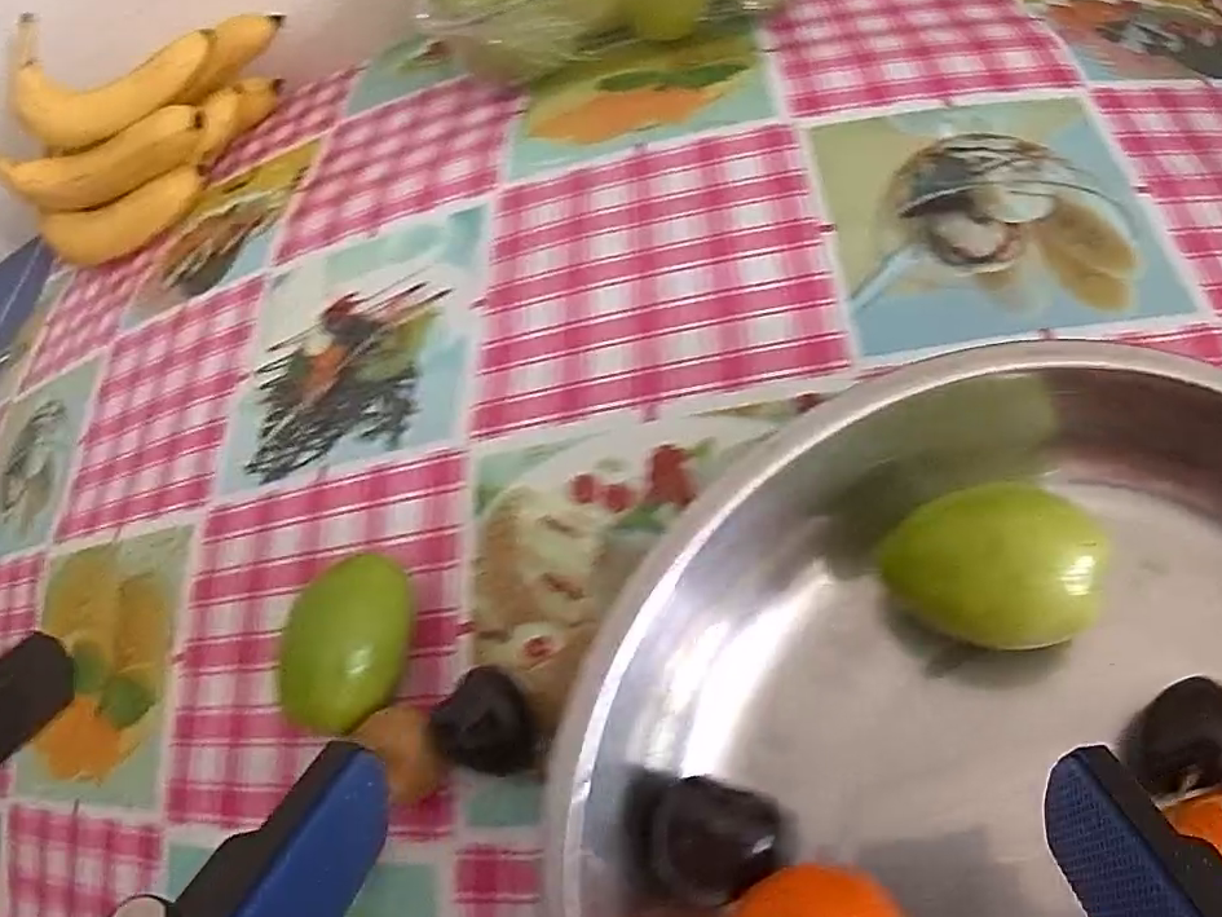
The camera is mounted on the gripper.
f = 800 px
Q1. Does moving the dark plum at column 1195, row 730 a short way to the right in the image take it farther from the small brown fruit at column 409, row 752?
A1. yes

Q2. An arrow in the image starts at the small brown fruit at column 409, row 752 and ends at the dark plum at column 1195, row 730. Ignoring vertical movement, which way does it point, left or right?
A2. right

